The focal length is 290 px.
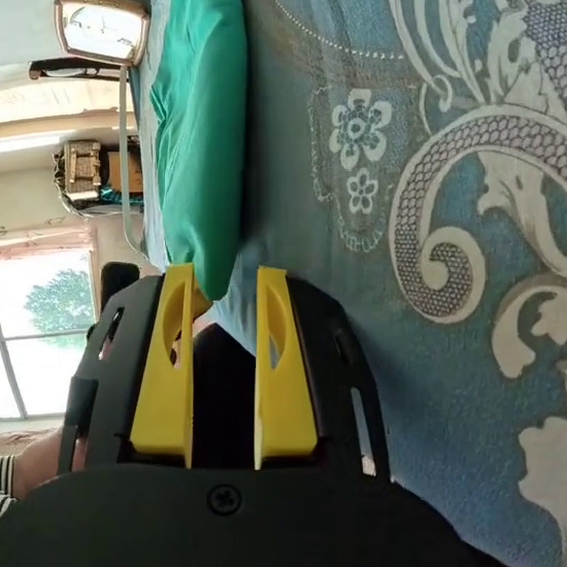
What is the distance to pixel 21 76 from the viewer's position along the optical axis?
3.280 ft

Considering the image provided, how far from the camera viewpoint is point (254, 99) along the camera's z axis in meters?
0.228

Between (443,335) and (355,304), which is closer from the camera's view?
(443,335)

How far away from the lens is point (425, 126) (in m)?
0.106

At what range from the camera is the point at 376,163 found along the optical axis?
132mm

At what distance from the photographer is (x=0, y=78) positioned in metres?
0.919

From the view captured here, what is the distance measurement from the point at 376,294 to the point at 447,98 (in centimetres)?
9.2

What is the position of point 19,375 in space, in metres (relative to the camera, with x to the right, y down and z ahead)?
(-3.984, 1.490, 3.076)

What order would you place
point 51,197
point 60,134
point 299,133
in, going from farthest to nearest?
1. point 51,197
2. point 60,134
3. point 299,133

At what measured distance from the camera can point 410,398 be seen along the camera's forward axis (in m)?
0.123

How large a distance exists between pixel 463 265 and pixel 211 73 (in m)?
0.242

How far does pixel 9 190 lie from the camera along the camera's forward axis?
7.787 ft

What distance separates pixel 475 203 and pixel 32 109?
2.836 metres

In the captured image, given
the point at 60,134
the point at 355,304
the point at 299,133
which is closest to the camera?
the point at 355,304

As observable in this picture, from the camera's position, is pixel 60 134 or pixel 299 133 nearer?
pixel 299 133

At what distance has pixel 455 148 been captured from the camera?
0.096 metres

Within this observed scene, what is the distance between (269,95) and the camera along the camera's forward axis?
0.206 meters

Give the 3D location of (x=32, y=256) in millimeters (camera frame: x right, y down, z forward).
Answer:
(-3142, -344, 2733)

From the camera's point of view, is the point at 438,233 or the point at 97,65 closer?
the point at 438,233

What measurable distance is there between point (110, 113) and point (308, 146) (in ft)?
9.100

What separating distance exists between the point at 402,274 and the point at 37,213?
4029 millimetres

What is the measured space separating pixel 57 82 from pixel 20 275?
2.926m

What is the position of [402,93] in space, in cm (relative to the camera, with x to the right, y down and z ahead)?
(5.8, -8.4, 11.1)
